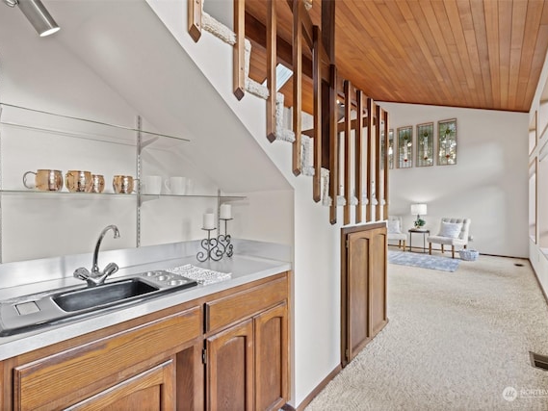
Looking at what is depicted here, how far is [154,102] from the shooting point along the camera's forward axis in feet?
5.33

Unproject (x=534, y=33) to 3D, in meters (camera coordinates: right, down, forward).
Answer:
(2.78, -1.84, 3.27)

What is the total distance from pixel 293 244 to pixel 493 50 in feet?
12.3

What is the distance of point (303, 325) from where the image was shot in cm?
193

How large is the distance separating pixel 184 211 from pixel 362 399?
1.75 metres

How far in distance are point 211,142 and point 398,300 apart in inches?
135

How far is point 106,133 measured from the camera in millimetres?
1687

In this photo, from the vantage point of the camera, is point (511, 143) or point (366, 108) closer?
point (366, 108)

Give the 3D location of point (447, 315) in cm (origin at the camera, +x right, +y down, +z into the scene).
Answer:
(199, 126, 349)

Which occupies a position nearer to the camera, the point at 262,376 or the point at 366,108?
the point at 262,376

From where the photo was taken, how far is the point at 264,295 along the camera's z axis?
1.68 metres

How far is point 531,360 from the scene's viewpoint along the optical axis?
2516 mm

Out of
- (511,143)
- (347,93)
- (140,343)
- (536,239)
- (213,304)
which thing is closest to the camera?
(140,343)

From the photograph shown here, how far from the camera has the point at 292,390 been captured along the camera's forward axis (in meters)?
1.85

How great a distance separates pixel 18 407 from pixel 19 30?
1.59 metres

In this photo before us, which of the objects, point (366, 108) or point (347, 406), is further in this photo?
point (366, 108)

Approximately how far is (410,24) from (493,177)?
5653mm

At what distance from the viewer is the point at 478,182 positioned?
7429 mm

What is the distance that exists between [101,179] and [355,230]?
189 cm

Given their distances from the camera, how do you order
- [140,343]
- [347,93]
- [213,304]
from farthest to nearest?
[347,93] > [213,304] > [140,343]

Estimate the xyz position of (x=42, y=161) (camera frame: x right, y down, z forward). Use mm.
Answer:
(-1151, -220, 1455)

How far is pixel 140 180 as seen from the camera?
1.81 metres

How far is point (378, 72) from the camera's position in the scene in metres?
5.00
